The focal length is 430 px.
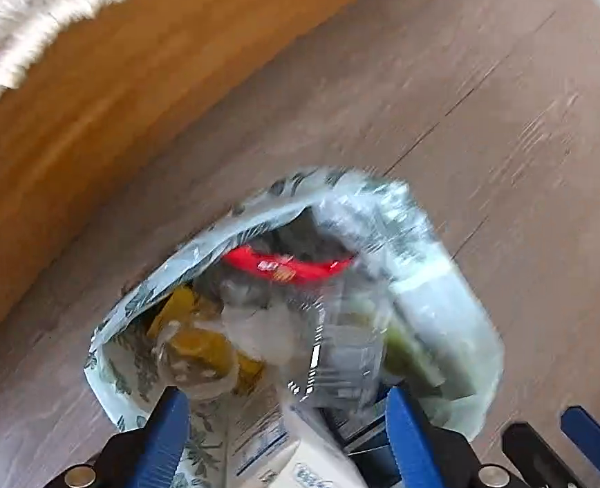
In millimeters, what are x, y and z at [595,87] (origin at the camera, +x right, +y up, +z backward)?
(602, 336, -676)

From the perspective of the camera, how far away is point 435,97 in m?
0.56

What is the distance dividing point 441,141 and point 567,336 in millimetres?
395

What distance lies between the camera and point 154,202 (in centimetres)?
45.8

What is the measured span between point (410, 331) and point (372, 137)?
0.28 meters

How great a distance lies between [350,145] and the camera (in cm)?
52.2

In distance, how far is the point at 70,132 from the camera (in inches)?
7.54

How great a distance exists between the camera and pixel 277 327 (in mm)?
429

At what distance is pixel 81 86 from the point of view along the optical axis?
0.16 metres

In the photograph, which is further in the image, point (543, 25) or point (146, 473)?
point (543, 25)

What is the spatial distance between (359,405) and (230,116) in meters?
0.35

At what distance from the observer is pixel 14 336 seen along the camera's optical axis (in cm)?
40.5

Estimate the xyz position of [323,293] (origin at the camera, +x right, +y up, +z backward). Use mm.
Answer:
(18, -37, -318)

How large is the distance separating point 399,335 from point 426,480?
11.12 inches

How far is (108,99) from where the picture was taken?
19.9 centimetres

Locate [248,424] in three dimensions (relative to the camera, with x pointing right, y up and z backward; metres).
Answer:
(-0.042, -0.147, -0.326)

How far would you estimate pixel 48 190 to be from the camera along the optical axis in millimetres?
224

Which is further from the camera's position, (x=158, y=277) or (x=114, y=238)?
(x=114, y=238)

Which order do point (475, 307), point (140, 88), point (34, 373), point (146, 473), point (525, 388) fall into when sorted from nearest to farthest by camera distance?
point (146, 473), point (140, 88), point (475, 307), point (34, 373), point (525, 388)

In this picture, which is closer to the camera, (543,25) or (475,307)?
(475,307)

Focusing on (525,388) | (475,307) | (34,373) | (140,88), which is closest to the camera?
(140,88)

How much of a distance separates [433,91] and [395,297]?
0.37 m

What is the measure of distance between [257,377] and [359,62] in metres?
0.42
